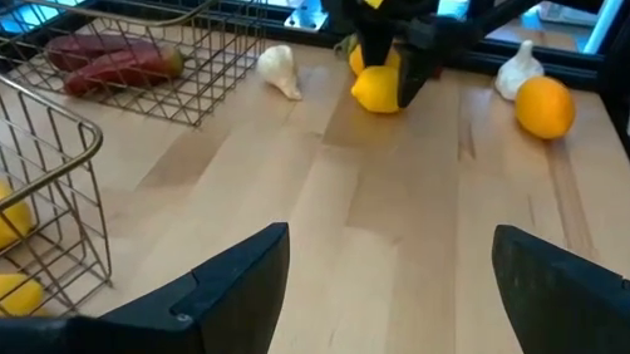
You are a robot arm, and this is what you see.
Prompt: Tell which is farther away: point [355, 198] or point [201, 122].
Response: Point [201, 122] is the farther one.

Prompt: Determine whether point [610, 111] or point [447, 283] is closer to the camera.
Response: The nearer one is point [447, 283].

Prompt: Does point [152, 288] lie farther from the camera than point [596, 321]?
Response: Yes.

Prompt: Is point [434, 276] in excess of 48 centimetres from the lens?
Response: No.

